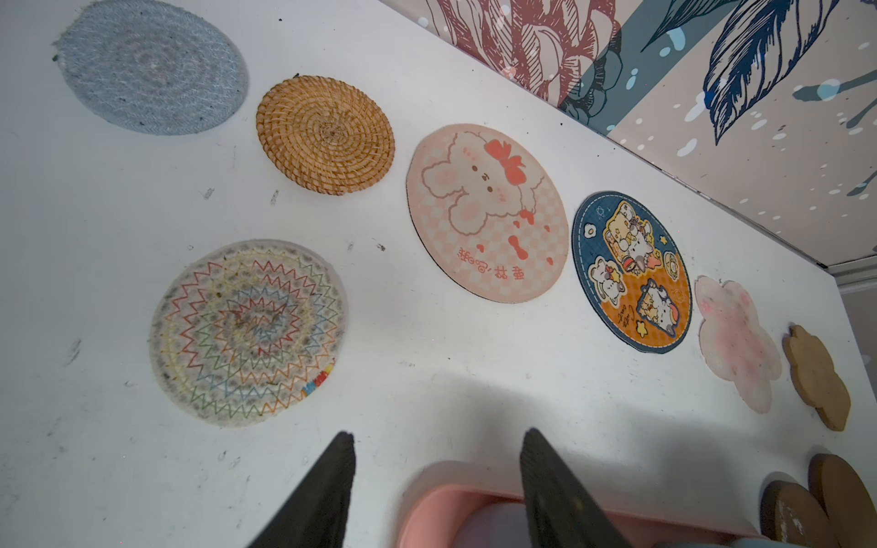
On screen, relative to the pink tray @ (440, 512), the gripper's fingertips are higher.
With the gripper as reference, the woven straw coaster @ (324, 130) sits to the left.
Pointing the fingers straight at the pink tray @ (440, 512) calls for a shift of 0 centimetres right and 13 centimetres down.
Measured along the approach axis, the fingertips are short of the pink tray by 5 centimetres.
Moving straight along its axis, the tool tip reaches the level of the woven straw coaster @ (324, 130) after 21 centimetres.
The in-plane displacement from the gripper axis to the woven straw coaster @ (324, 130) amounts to 9 centimetres left and 7 centimetres up.
